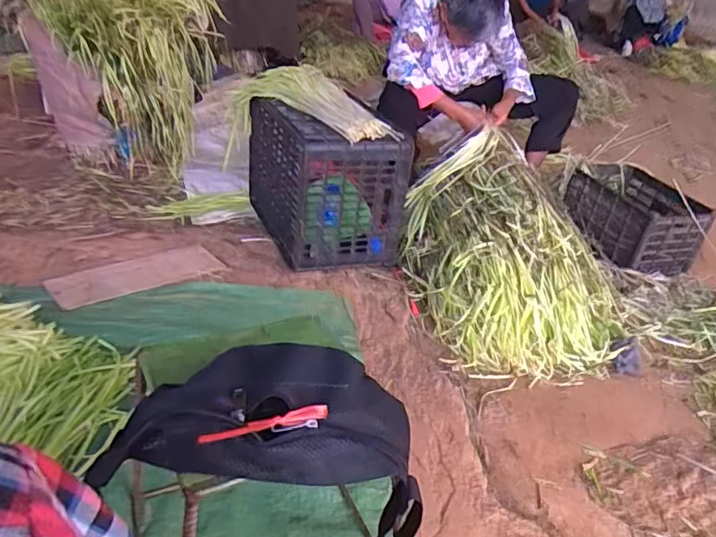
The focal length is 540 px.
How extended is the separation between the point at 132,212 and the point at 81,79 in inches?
14.69

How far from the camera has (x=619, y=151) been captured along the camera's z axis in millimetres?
1772

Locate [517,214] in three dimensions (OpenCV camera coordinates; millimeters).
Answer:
(385, -129, 1292)

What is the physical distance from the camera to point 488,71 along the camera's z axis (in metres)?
1.808

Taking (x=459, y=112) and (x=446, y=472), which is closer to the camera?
(x=446, y=472)

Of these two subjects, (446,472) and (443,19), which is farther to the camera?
(443,19)

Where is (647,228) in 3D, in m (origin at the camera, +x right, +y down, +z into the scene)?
(0.818, -0.112, 1.491)

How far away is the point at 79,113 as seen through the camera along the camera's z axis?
1661mm

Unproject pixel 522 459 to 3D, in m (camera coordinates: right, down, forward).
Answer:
(0.308, 0.358, 0.978)

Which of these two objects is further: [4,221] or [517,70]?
[517,70]

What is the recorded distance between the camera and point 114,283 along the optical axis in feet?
3.933

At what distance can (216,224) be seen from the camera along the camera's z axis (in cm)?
153.8

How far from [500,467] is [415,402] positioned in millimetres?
197

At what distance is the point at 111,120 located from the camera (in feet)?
5.333

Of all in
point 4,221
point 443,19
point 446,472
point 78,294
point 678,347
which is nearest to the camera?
point 446,472

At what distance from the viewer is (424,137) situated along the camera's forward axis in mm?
1783

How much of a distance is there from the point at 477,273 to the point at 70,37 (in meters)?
1.171

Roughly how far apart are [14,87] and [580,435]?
226.3 centimetres

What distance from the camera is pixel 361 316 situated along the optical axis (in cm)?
124.2

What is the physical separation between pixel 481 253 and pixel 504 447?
17.89 inches

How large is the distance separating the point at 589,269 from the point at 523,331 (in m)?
0.341

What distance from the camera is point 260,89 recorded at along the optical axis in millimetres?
1455

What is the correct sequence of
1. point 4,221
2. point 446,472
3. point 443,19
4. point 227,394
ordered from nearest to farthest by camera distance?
point 227,394, point 446,472, point 4,221, point 443,19
